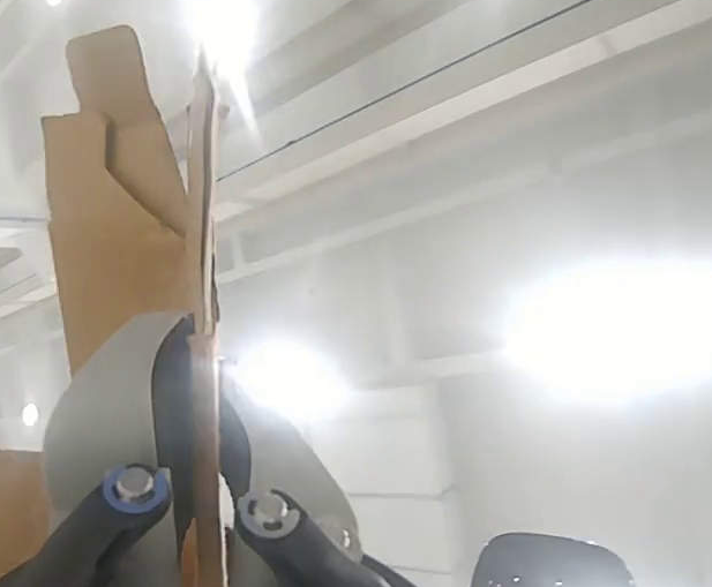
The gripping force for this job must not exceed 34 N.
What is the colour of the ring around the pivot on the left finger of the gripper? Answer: Blue
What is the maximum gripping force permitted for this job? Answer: The maximum permitted gripping force is 34 N.
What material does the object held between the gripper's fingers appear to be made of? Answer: Brown cardboard
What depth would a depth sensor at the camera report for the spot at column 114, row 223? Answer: I'd estimate 0.15 meters.
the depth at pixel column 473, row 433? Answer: 5.41 meters.
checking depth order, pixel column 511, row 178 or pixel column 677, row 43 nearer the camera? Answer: Pixel column 677, row 43, by the look of it.
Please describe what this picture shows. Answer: A gripper with two grey fingers holds a flat piece of cardboard upright beneath a pale ceiling with bright lights.
